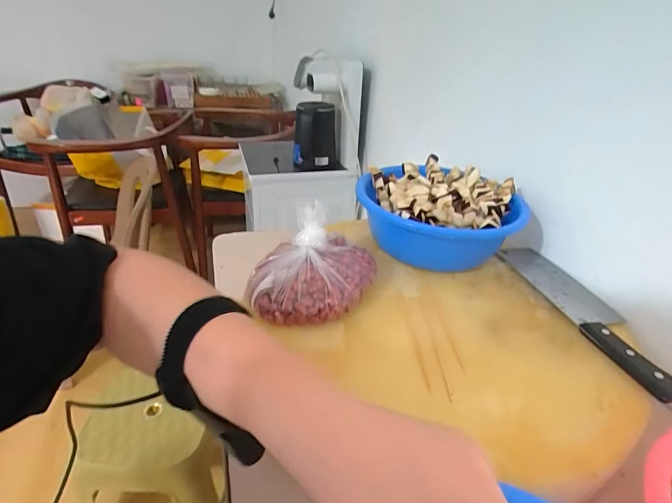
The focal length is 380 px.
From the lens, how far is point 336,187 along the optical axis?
1.113 meters

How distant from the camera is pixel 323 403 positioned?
0.649ft

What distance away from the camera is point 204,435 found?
0.774m

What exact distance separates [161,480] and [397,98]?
1.105m

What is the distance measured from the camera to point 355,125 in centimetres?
108.8

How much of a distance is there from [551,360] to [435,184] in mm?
243

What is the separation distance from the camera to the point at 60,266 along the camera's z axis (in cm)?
25.6

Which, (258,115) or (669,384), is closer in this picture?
(669,384)

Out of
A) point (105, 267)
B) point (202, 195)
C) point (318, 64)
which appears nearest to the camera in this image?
point (105, 267)

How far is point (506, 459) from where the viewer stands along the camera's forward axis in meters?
0.286

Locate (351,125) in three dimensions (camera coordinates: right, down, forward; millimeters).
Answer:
(44, -362, 1101)

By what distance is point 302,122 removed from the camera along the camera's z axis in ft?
3.454

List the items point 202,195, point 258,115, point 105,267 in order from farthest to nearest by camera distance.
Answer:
point 258,115
point 202,195
point 105,267

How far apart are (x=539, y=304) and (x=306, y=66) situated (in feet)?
3.109

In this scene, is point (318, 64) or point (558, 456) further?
point (318, 64)

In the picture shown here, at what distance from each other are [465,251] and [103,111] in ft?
6.456

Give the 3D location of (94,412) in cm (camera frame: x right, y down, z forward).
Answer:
(-51.2, 34.2, 81.7)

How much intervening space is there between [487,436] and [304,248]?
0.802 ft

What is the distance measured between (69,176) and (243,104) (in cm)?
91.2

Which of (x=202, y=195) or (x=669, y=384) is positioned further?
(x=202, y=195)

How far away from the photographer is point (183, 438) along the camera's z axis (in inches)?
30.00

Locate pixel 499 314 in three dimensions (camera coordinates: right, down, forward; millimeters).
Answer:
(184, 71, 433)

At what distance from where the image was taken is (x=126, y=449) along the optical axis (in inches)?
30.02
